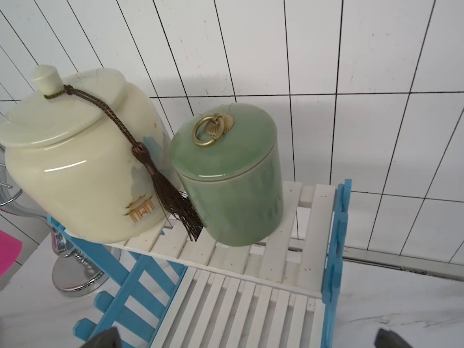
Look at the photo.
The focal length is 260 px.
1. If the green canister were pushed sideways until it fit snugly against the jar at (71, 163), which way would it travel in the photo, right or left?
left
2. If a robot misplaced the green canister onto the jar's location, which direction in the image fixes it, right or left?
right
